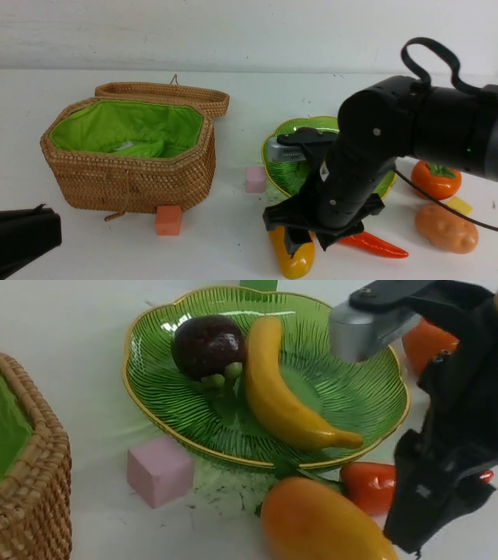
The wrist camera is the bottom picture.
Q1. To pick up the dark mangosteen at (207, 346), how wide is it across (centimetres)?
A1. 6.1 centimetres.

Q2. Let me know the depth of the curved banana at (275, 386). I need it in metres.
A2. 0.577 metres.

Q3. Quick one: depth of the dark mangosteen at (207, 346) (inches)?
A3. 23.1 inches.

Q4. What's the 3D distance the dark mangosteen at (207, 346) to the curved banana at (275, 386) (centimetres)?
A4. 6.6 centimetres.

